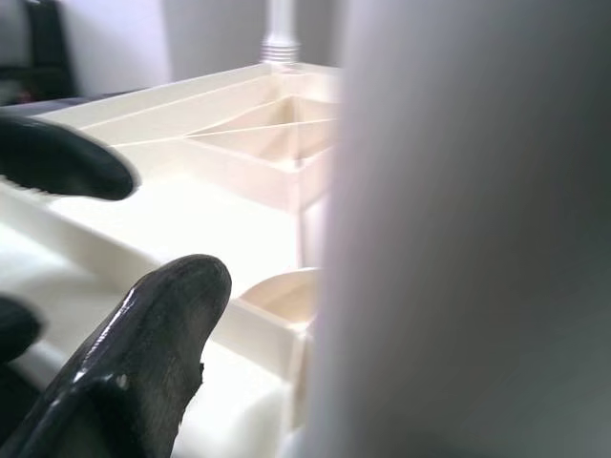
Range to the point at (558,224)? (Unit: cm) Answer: Depth: 9.4 centimetres.
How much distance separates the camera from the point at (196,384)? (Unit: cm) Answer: The camera is 9.3 centimetres from the point at (196,384).
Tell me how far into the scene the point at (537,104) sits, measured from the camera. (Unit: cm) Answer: About 9.5 centimetres from the camera.
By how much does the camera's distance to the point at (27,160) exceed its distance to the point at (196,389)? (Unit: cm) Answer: 4.1 centimetres farther.
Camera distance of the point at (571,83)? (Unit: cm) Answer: It's roughly 9.1 centimetres from the lens.
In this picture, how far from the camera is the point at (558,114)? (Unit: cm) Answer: That's 9.2 centimetres.
